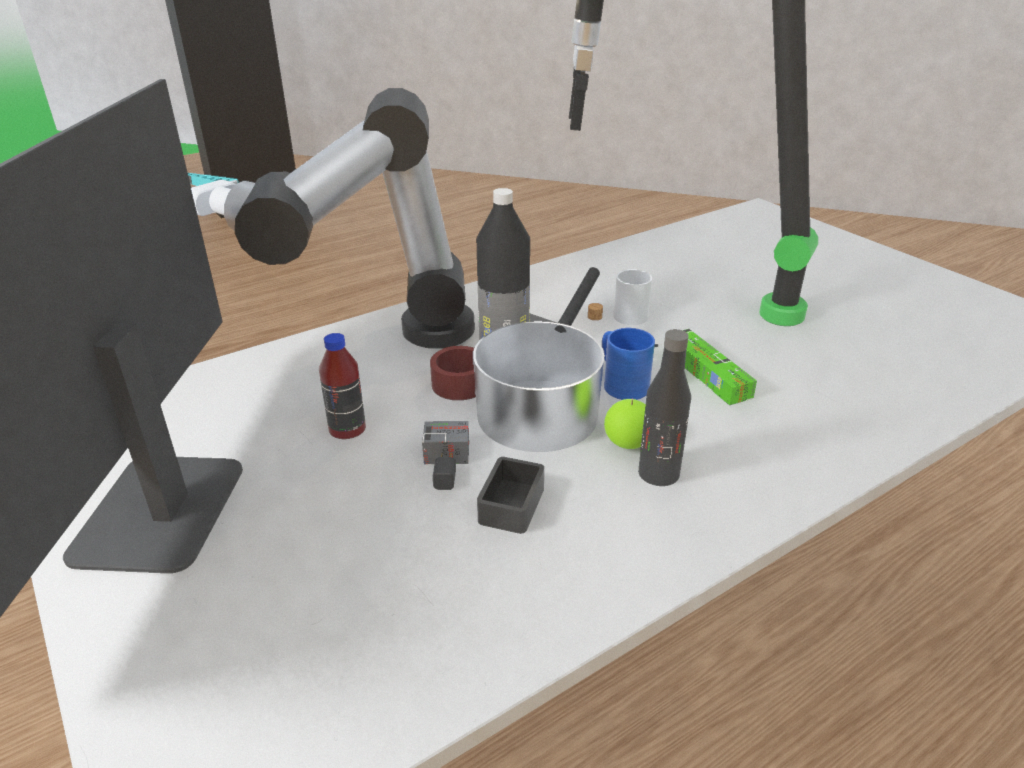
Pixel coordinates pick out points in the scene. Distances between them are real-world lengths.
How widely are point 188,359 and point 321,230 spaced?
10.090 ft

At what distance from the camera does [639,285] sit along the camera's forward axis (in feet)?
4.790

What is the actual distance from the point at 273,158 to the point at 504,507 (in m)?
3.705

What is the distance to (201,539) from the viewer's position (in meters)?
1.018

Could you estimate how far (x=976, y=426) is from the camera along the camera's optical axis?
1.236m

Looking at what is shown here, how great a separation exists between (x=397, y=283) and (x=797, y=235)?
2383 millimetres

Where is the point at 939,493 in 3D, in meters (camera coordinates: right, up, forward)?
(1.286, -0.329, 2.363)

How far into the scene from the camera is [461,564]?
994mm

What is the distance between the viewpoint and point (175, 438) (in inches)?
47.78

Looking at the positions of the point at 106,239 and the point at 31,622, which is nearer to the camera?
the point at 106,239

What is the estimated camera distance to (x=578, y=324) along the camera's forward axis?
1.509 m

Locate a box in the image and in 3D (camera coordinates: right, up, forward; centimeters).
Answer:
(718,371), at (34.2, 2.1, 130.0)

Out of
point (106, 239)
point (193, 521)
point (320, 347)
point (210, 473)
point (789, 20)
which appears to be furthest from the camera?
point (320, 347)

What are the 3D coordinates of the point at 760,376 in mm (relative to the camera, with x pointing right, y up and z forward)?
(429, 13, 1355)

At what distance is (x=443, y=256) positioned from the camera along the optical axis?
137.5 cm

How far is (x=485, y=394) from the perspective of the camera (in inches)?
46.12

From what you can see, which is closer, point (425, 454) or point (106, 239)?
point (106, 239)

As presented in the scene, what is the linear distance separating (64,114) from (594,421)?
5.764 meters
